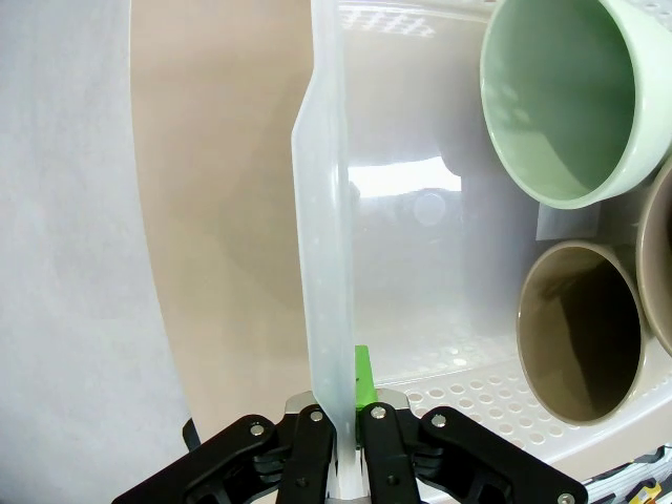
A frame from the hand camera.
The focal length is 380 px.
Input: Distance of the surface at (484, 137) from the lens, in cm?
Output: 16.8 centimetres
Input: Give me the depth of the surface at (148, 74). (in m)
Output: 0.164 metres
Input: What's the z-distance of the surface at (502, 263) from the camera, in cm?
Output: 19.1 centimetres
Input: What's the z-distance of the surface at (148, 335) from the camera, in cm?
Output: 117.6 centimetres
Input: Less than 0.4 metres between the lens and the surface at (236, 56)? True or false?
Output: true
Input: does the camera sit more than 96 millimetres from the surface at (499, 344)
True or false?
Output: true
